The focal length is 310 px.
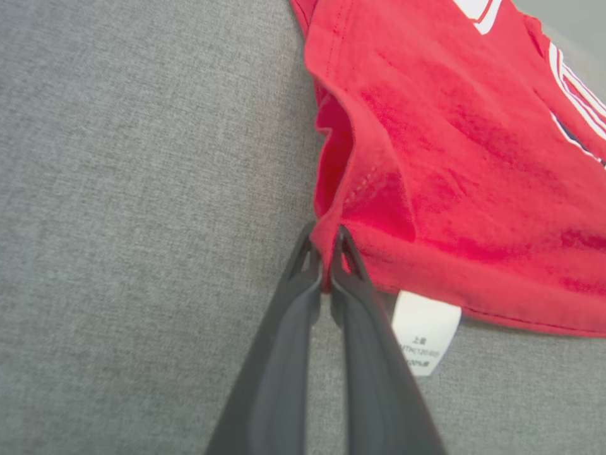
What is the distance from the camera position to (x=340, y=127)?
13.3 cm

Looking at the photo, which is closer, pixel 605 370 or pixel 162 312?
pixel 162 312

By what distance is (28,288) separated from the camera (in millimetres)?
102

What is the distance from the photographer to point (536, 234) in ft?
0.507

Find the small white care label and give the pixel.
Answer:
[425,328]

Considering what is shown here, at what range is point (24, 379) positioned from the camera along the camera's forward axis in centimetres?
9.7

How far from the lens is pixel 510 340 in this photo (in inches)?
5.91

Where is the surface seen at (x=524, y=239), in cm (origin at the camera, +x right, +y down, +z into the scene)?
(11.5, 0.6, 15.4)

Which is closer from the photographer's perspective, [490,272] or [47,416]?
[47,416]

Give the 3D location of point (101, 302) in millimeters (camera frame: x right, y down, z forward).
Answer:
(-69, 26, 107)

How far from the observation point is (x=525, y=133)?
0.157 meters

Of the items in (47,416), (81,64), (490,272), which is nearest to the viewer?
(47,416)

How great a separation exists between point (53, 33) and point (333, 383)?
0.187 m

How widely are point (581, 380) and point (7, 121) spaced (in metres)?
0.294

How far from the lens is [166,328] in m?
0.111

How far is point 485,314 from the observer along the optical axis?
0.470 feet

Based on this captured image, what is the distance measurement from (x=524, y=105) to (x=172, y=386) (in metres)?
0.219
